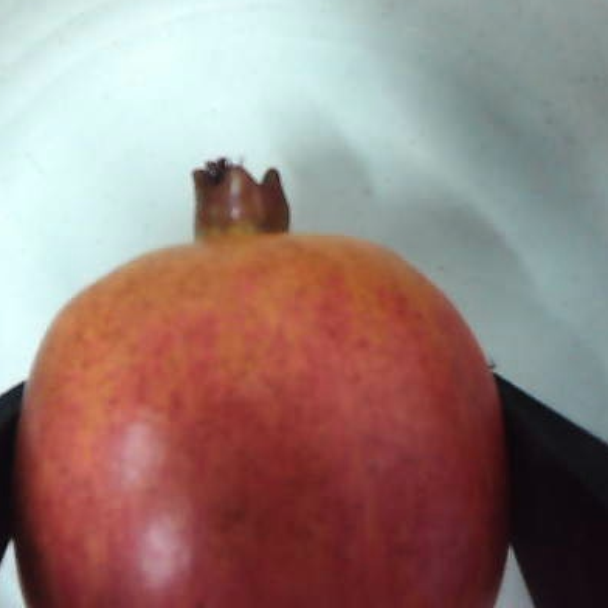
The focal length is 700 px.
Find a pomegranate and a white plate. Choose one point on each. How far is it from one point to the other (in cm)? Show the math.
Pomegranate: at (261, 413), depth ≈ 8.2 cm
White plate: at (459, 104), depth ≈ 15.4 cm
Gap across the image ≈ 6.6 cm
Depth gap = 15.4 - 8.2 = 7.2 cm
Total distance = √(gap across the image² + depth gap²) = √(6.6² + 7.2²) = 9.8 cm
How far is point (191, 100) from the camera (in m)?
0.160
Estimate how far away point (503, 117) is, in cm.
15.3
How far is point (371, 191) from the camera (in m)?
0.156
